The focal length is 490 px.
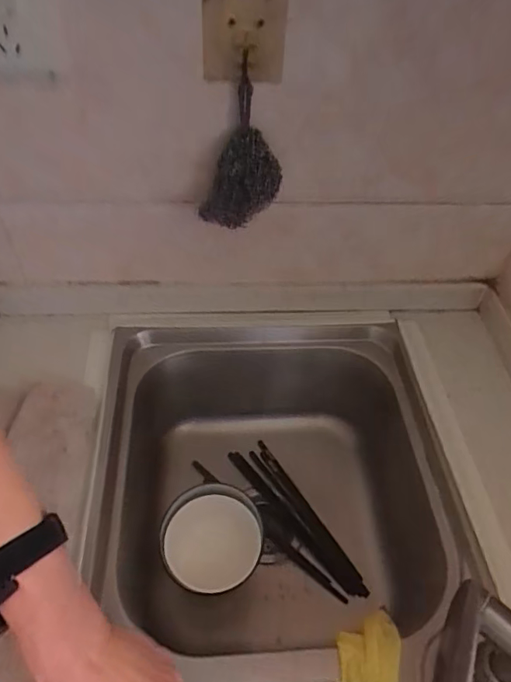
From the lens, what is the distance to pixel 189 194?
52.6cm

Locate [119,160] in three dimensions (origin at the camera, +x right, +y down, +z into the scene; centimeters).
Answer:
(-14.7, -19.5, 53.2)

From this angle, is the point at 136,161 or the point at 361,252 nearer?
the point at 136,161

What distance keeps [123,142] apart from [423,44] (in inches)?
13.26

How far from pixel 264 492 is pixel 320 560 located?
118 mm

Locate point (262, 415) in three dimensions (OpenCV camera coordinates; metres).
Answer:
(0.011, 0.112, 0.741)

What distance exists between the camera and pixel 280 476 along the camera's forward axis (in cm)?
72.6

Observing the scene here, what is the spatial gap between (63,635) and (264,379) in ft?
1.456

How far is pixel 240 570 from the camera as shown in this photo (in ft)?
1.795

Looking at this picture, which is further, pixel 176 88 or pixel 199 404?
pixel 199 404

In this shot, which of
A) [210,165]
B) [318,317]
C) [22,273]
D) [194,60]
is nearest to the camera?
[194,60]

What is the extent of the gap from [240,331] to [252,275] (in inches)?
3.00

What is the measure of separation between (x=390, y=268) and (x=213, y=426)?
13.39 inches

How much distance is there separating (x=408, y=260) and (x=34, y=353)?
528 mm

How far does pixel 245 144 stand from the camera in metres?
0.483

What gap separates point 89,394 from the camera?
1.800ft

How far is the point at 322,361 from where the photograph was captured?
693mm

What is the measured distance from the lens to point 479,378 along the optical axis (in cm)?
63.7

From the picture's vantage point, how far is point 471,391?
629 millimetres

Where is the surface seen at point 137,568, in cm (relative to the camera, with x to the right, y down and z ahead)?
(-15.6, 30.0, 65.1)

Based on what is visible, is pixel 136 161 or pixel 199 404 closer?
pixel 136 161

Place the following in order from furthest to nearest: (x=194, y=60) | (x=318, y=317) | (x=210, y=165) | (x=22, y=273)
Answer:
(x=318, y=317)
(x=22, y=273)
(x=210, y=165)
(x=194, y=60)

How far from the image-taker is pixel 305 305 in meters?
0.697
